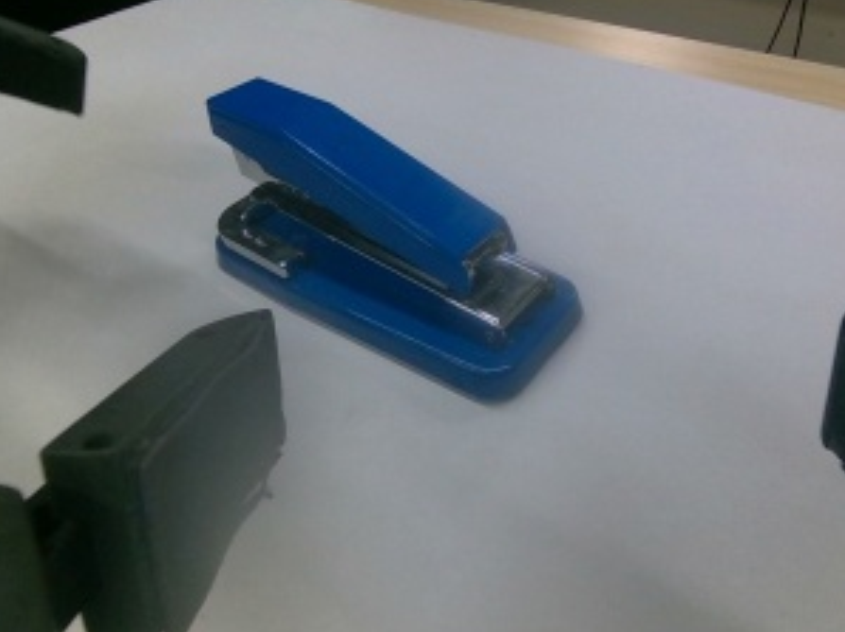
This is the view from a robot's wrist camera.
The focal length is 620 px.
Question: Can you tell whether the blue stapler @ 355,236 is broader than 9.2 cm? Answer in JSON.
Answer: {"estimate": false}

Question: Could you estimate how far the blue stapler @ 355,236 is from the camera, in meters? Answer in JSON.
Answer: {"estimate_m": 0.197}

